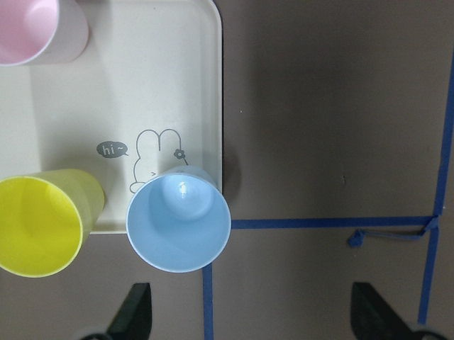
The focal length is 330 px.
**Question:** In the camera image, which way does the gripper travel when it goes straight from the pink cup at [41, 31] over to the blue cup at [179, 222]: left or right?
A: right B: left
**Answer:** A

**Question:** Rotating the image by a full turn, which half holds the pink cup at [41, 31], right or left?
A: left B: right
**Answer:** A

